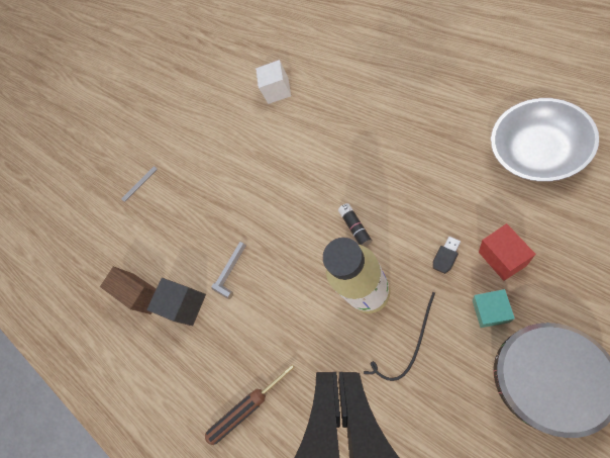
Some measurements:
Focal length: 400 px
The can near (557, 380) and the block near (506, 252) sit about 107 millimetres from each other.
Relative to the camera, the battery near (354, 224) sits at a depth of 429 millimetres.
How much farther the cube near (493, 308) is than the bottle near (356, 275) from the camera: 47 millimetres.
